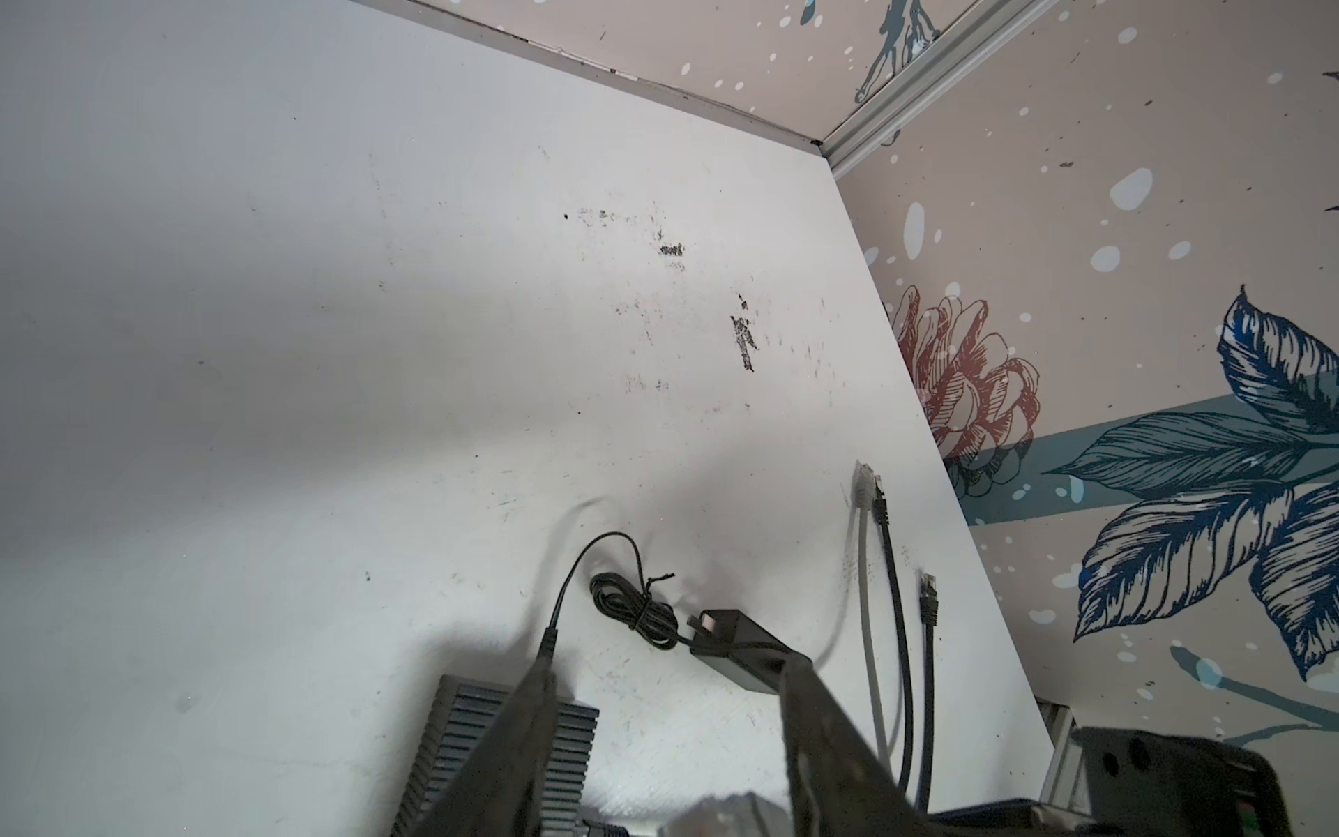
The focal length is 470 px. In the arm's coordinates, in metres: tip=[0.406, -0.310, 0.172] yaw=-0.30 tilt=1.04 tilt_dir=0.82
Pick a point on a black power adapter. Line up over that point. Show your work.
Black power adapter: pixel (740, 649)
Spot straight below the gripper: (450, 659)
Gap right in the picture ≈ 0.140 m
Gap up in the picture ≈ 0.001 m
Picture right, in the arm's axes = (cos(yaw), sin(yaw)) = (cos(-0.30), sin(-0.30)) = (0.955, -0.296)
Picture up, in the arm's axes = (-sin(yaw), cos(yaw)) = (0.296, 0.955)
Move = gap right × picture right + gap up × picture up = 0.140 × (0.955, -0.296) + 0.001 × (0.296, 0.955) = (0.134, -0.040) m
Target = tip + move = (0.406, -0.310) + (0.134, -0.040) = (0.540, -0.350) m
Length of the move = √(0.134² + (-0.040)²) = 0.140 m
Already lined up (within 0.02 m)? 0.140 ≥ 0.02, so no
